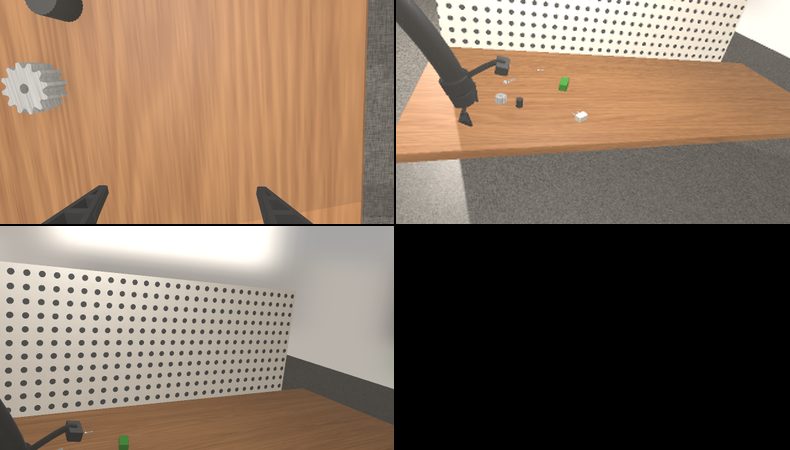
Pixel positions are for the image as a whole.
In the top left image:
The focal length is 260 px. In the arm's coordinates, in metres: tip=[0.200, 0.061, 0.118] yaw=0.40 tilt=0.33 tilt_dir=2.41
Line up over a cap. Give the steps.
Cap: at (57, 9)
Where the gripper would land: (190, 171)
Error right in the picture ≈ -0.081 m
Error up in the picture ≈ 0.112 m
Picture right, in the arm's axes = (cos(yaw), sin(yaw)) = (cos(0.40), sin(0.40)) = (0.921, 0.389)
Picture up, in the arm's axes = (-sin(yaw), cos(yaw)) = (-0.389, 0.921)
Move = error right * picture right + error up * picture up = -0.081 * (0.921, 0.389) + 0.112 * (-0.389, 0.921) = (-0.118, 0.072) m
Goal = tip + move = (0.200, 0.061) + (-0.118, 0.072) = (0.082, 0.133) m
Length of the move = sqrt((-0.118)^2 + 0.072^2) = 0.138 m
Already lined up (within 0.02 m)? 0.138 >= 0.02, so no
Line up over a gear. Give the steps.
Gear: at (34, 87)
Where the gripper would land: (190, 171)
Error right in the picture ≈ -0.105 m
Error up in the picture ≈ 0.062 m
Picture right, in the arm's axes = (cos(yaw), sin(yaw)) = (cos(0.40), sin(0.40)) = (0.921, 0.389)
Picture up, in the arm's axes = (-sin(yaw), cos(yaw)) = (-0.389, 0.921)
Move = error right * picture right + error up * picture up = -0.105 * (0.921, 0.389) + 0.062 * (-0.389, 0.921) = (-0.121, 0.016) m
Goal = tip + move = (0.200, 0.061) + (-0.121, 0.016) = (0.079, 0.077) m
Length of the move = sqrt((-0.121)^2 + 0.016^2) = 0.122 m
Already lined up (within 0.02 m)? 0.122 >= 0.02, so no
